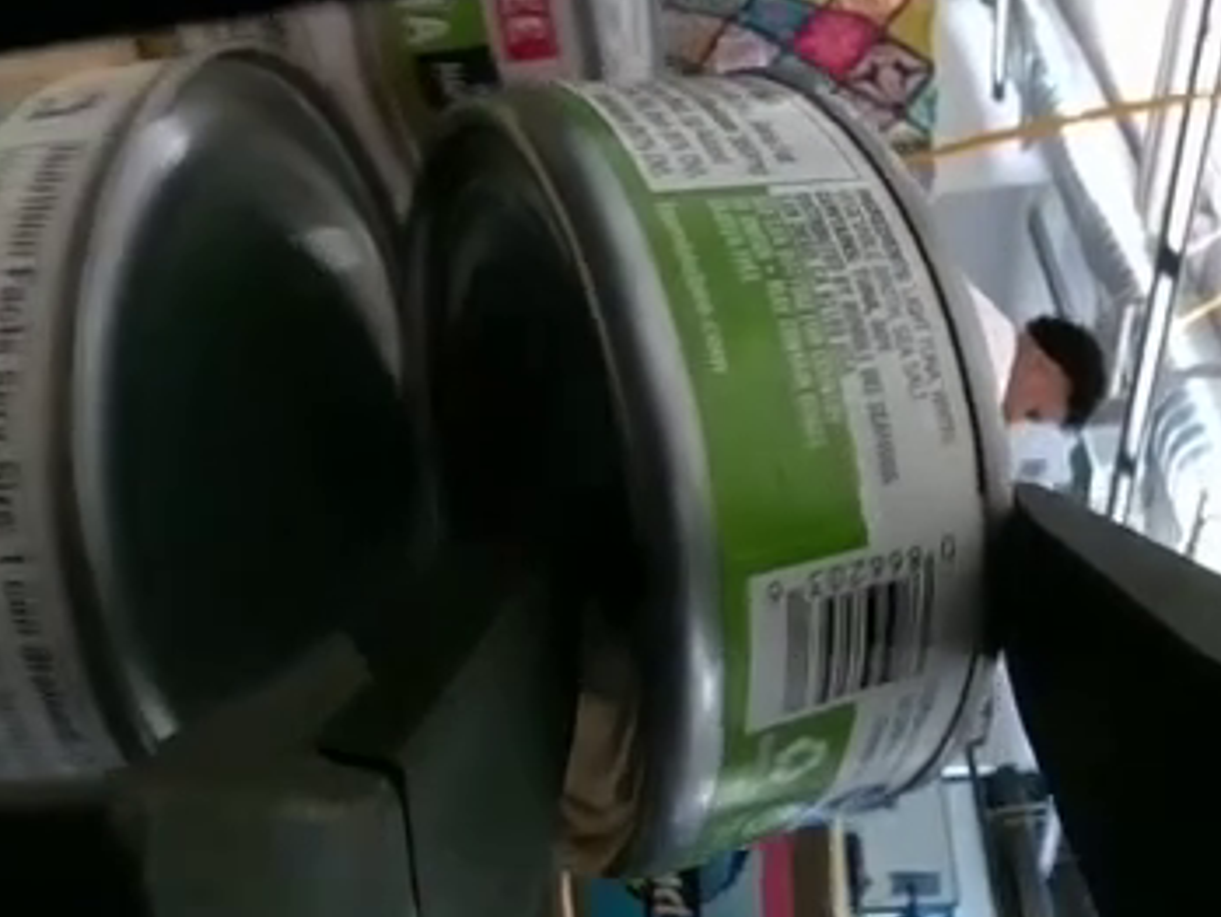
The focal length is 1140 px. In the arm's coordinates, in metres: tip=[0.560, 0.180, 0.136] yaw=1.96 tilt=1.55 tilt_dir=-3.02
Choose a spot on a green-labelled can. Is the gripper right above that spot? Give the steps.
Green-labelled can: at (746, 404)
Where the gripper would land: (251, 571)
Error right in the image ≈ -0.022 m, after correcting for the viewing angle (in raw pixels, the point is right of the landing spot)
Error up in the image ≈ -0.006 m, after correcting for the viewing angle (in raw pixels, the point is above the landing spot)
Image right, in the arm's axes = (cos(yaw), sin(yaw)) = (cos(1.96), sin(1.96)) = (-0.379, 0.925)
Image up, in the arm's axes = (-sin(yaw), cos(yaw)) = (-0.925, -0.379)
Move = error right × image right + error up × image up = -0.022 × (-0.379, 0.925) + (-0.006) × (-0.925, -0.379) = (0.014, -0.018) m
Target = tip + move = (0.560, 0.180) + (0.014, -0.018) = (0.574, 0.162) m
Distance to move = √(0.014² + (-0.018)²) = 0.023 m
Lined up (within 0.02 m)? 0.023 ≥ 0.02, so no
